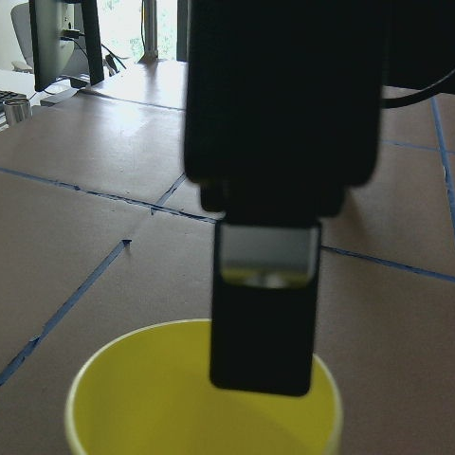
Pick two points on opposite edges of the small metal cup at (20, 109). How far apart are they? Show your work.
Physical size ≈ 5.3 cm
Endpoints: (5, 113), (30, 107)
Size in the image = √((30 − 5)² + (113 − 107)²) = 26 px
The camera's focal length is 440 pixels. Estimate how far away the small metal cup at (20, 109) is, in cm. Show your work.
Depth = focal length × physical size ÷ size in the image = 440 × 5.3 ÷ 26 = 89.7 cm
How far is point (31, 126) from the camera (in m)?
0.895
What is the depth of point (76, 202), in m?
0.647
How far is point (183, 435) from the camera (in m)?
0.144
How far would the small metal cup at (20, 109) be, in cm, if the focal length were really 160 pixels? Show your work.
Depth = focal length × physical size ÷ size in the image = 160 × 5.3 ÷ 26 = 32.6 cm
